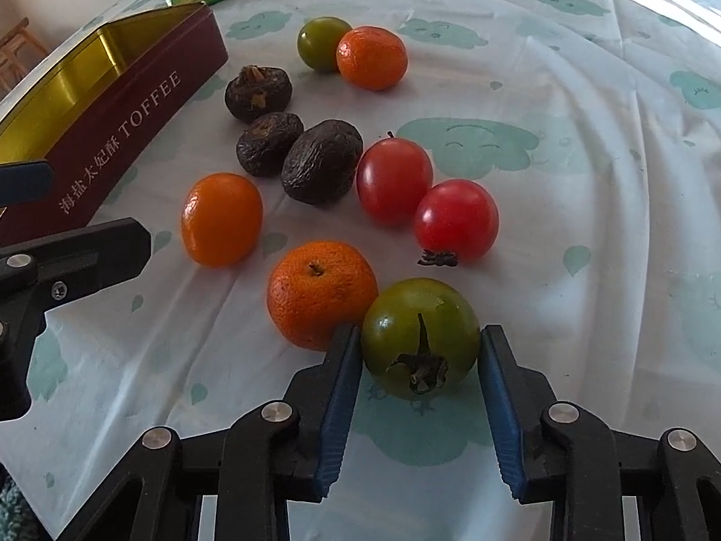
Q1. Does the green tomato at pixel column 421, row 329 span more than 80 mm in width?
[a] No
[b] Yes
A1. a

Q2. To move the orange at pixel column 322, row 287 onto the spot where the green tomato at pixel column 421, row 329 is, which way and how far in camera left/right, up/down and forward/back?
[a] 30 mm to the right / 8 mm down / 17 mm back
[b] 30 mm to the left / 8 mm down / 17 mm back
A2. a

